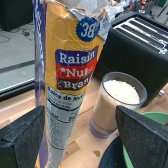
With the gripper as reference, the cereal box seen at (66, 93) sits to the left.
